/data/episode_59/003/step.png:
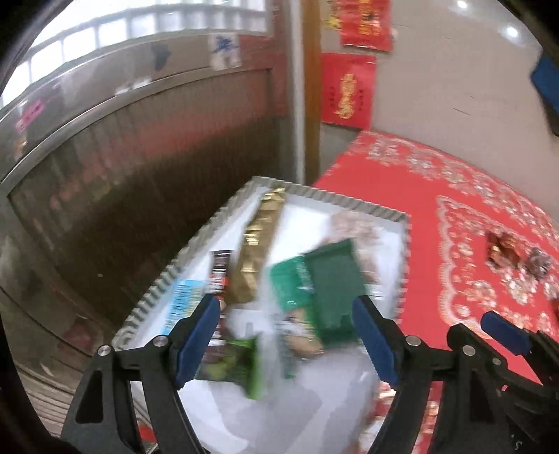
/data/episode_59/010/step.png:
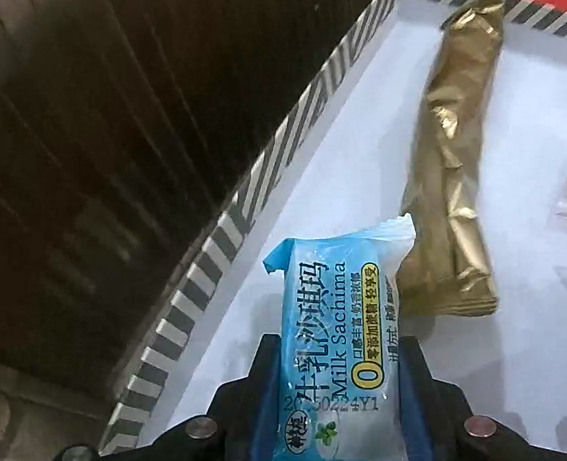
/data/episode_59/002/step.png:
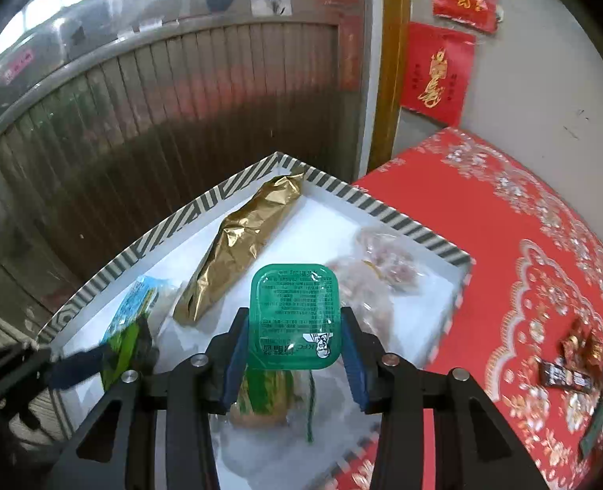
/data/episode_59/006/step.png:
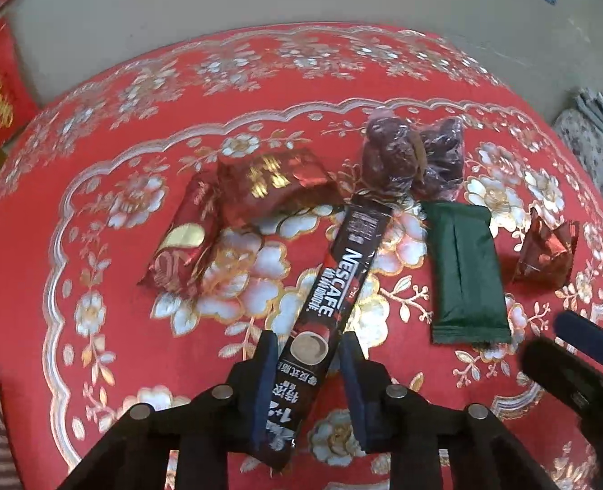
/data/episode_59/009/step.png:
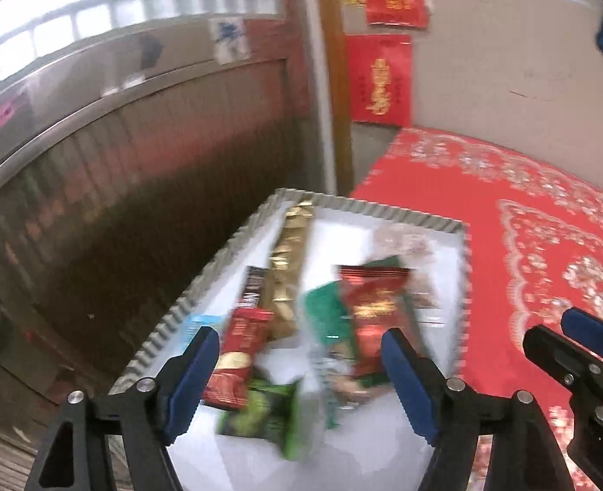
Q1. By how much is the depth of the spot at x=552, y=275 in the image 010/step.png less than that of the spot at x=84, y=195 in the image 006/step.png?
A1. 1.3 inches

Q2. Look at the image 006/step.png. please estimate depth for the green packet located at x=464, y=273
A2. About 5.4 inches

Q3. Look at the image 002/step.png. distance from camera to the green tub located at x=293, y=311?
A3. About 4.4 inches

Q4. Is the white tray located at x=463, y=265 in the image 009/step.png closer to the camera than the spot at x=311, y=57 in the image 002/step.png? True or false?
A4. True

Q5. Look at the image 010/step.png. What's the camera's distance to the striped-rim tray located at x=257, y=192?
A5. About 6.0 inches

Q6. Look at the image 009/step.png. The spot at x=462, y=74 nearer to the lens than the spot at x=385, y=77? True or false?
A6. True

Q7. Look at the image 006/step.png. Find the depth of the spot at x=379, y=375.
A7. About 3.2 inches

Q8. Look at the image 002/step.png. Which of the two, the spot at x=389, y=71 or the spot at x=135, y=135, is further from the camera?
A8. The spot at x=389, y=71

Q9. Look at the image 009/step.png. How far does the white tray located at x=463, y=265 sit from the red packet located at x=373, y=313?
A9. About 4.6 inches

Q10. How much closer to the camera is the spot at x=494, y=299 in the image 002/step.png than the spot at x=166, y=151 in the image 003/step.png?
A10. 5.0 inches

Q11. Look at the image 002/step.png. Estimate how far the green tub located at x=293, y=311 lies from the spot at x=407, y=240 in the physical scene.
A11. About 5.1 inches

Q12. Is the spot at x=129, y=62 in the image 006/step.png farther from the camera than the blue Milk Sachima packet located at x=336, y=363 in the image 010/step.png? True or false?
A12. True

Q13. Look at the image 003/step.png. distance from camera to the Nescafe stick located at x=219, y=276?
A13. About 8.4 inches

